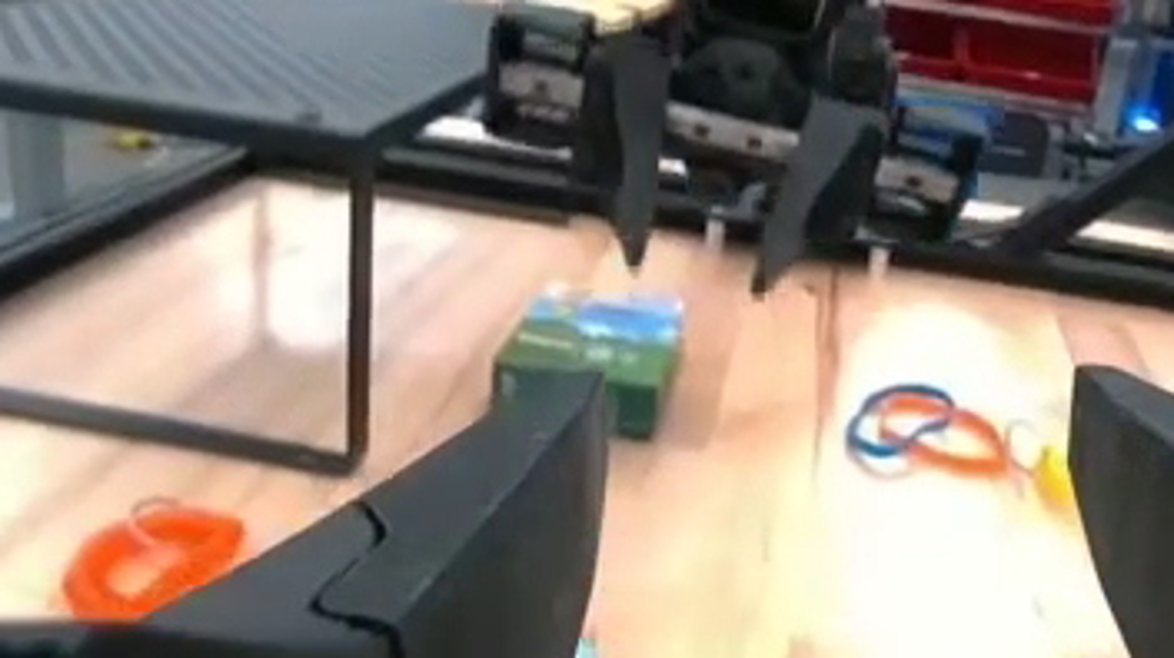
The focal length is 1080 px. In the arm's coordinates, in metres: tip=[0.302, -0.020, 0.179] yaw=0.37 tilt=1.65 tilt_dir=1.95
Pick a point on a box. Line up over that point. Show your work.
Box: at (610, 337)
Going straight down, the gripper lands: below the picture
Offset right in the picture ≈ -0.058 m
Offset up in the picture ≈ 0.355 m
Picture right, in the arm's axes = (cos(yaw), sin(yaw)) = (cos(0.37), sin(0.37)) = (0.932, 0.362)
Picture up, in the arm's axes = (-sin(yaw), cos(yaw)) = (-0.362, 0.932)
Move = offset right × picture right + offset up × picture up = -0.058 × (0.932, 0.362) + 0.355 × (-0.362, 0.932) = (-0.183, 0.310) m
Goal = tip + move = (0.302, -0.020) + (-0.183, 0.310) = (0.119, 0.290) m
Distance to move = √((-0.183)² + 0.310²) = 0.360 m
Lined up before moving (within 0.02 m)? 0.360 ≥ 0.02, so no
